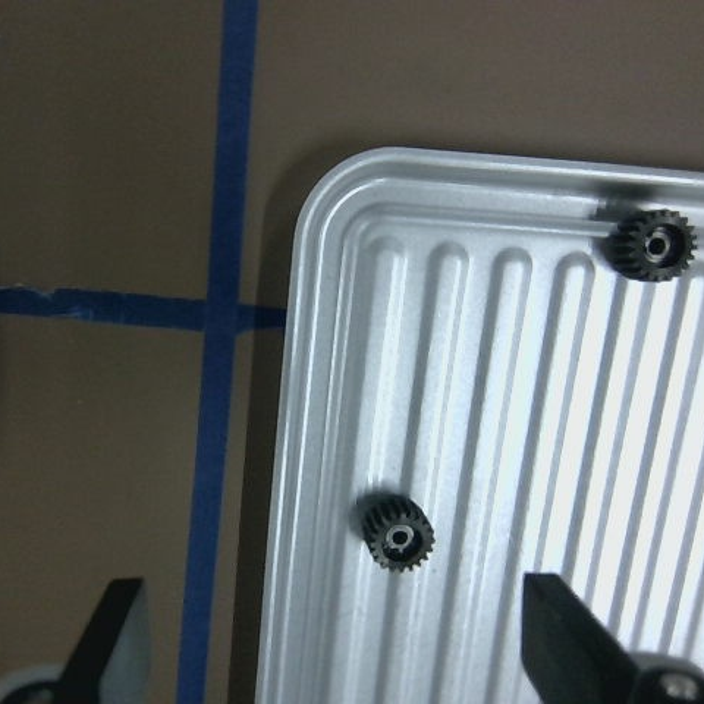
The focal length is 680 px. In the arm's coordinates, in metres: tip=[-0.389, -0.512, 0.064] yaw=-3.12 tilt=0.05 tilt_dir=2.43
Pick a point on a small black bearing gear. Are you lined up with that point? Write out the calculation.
Small black bearing gear: at (653, 245)
Going straight down, the gripper lands at: (308, 496)
Error right in the image ≈ 0.106 m
Error up in the image ≈ 0.080 m
Image right, in the arm's axes = (cos(yaw), sin(yaw)) = (cos(-3.12), sin(-3.12)) = (-1.000, -0.022)
Image up, in the arm's axes = (-sin(yaw), cos(yaw)) = (0.022, -1.000)
Move = error right × image right + error up × image up = 0.106 × (-1.000, -0.022) + 0.080 × (0.022, -1.000) = (-0.104, -0.082) m
New position = tip + move = (-0.389, -0.512) + (-0.104, -0.082) = (-0.493, -0.594) m
Distance to move = √((-0.104)² + (-0.082)²) = 0.132 m
Lined up (within 0.02 m)? 0.132 ≥ 0.02, so no
